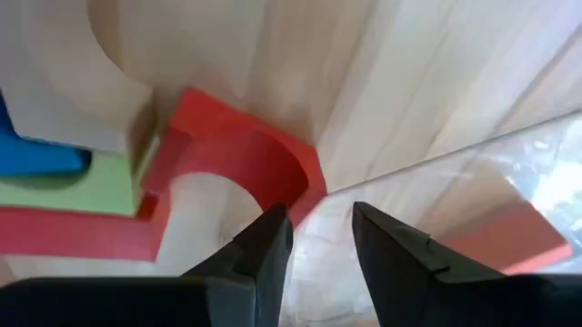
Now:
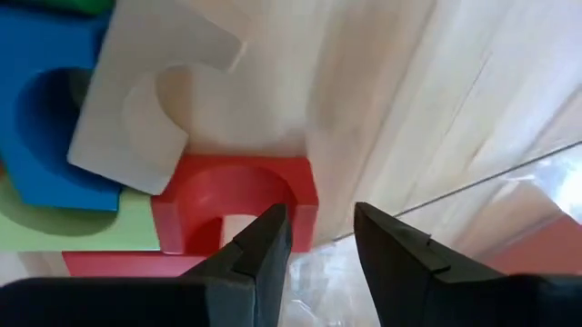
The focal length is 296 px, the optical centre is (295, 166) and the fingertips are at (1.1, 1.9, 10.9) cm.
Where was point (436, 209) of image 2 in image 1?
[399, 182]
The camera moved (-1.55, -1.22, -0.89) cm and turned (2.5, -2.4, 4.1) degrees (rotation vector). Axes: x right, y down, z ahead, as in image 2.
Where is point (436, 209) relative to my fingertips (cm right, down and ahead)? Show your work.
Same point in image 1: (399, 182)
Lens distortion: small
Corrected for the turn = (399, 182) rotated by (-2.5, 2.4, -4.1) degrees = (415, 187)
Disparity in y = 187 − 209 = -22 px
Pixels from centre = 187 − 166 = 21 px
Depth = (focal length × move down − pixels from centre × move ahead) ÷ disparity = (296 × (-1.22) − 21 × (-0.89)) ÷ (-22) = (-361.12 − (-18.69)) ÷ (-22) = -342.43 ÷ (-22) = 15.6 cm
Right of the camera = (x − centre x) × depth ÷ focal length = (436 − 295) × 15.6 ÷ 296 = 7.4 cm
Down from the camera = (y − centre y) × depth ÷ focal length = (209 − 166) × 15.6 ÷ 296 = 2.3 cm
Offset = (right, down, depth) − fingertips = (7.4, 2.3, 15.6) − (1.1, 1.9, 10.9) = (6.3, 0.4, 4.7) cm
Would the fingertips close on that exact spot? no
